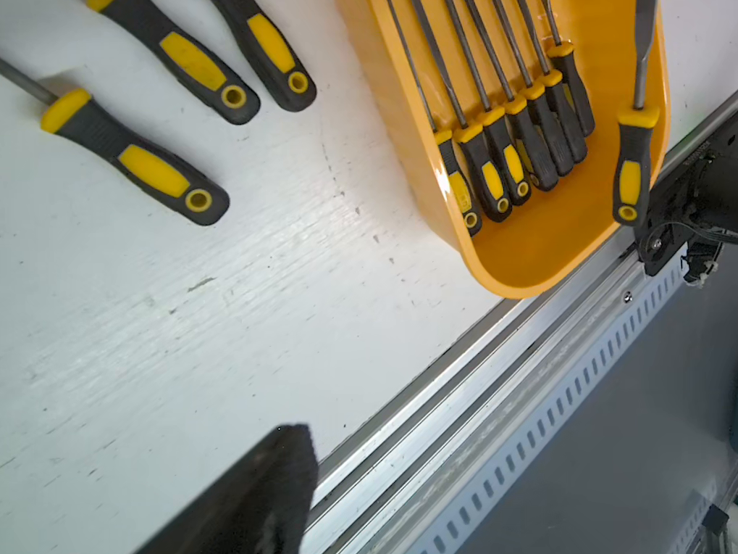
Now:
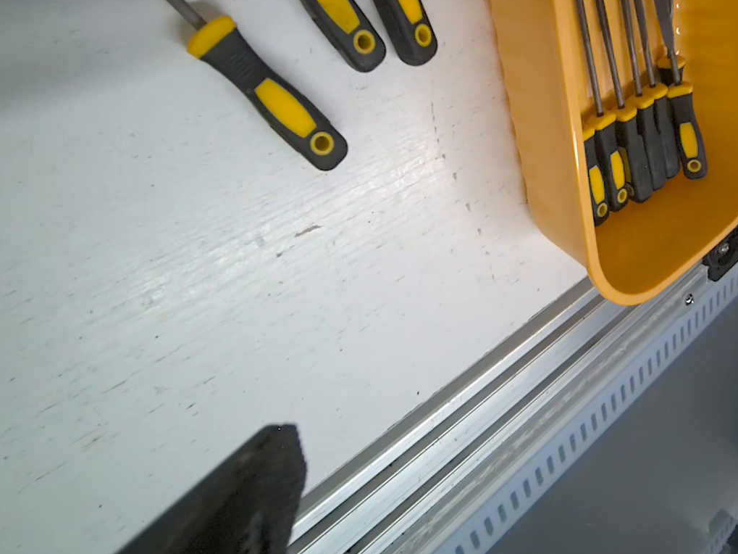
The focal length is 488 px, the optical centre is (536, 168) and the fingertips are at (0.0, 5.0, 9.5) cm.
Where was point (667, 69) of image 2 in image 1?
[559, 56]
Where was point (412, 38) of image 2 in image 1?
[286, 86]
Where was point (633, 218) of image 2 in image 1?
[540, 209]
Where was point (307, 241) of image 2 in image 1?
[202, 294]
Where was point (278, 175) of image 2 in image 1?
[160, 235]
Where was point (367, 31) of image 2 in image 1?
[236, 86]
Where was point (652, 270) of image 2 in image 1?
[552, 263]
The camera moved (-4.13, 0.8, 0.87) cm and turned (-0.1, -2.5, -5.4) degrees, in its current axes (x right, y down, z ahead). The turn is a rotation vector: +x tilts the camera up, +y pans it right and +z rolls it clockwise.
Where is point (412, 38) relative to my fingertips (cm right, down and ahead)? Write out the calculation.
Same point in image 1: (286, 86)
Lens distortion: small
Corrected for the turn = (286, 86) rotated by (0.1, 2.5, 5.4) degrees = (321, 65)
Shift in x = 321 - 412 = -91 px
Pixels from centre = 321 - 536 = -215 px
Depth = (focal length * move right - pixels from centre * move ahead) / shift = (488 * (-4.13) - (-215) * 0.87) / (-91) = (-2015.44 - (-187.05)) / (-91) = -1828.39 / (-91) = 20.1 cm
Right of the camera ~ -5.1 cm
Down from the camera ~ -5.0 cm
From the fingertips = (right, down, depth) - fingertips = (-5.1, -5.0, 20.1) - (0.0, 5.0, 9.5) = (-5.1, -10.0, 10.6) cm
Would closing now pinch that exact spot? no
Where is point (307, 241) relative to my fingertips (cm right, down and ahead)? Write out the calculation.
Same point in image 1: (202, 294)
Lens distortion: small
Corrected for the turn = (202, 294) rotated by (0.1, 2.5, 5.4) degrees = (223, 259)
Shift in x = 223 - 307 = -84 px
Pixels from centre = 223 - 536 = -313 px
Depth = (focal length * move right - pixels from centre * move ahead) / shift = (488 * (-4.13) - (-313) * 0.87) / (-84) = (-2015.44 - (-272.31)) / (-84) = -1743.13 / (-84) = 20.8 cm
Right of the camera ~ -9.8 cm
Down from the camera ~ 2.9 cm
From the fingertips = (right, down, depth) - fingertips = (-9.8, 2.9, 20.8) - (0.0, 5.0, 9.5) = (-9.8, -2.1, 11.3) cm
Would closing now pinch that exact spot? no
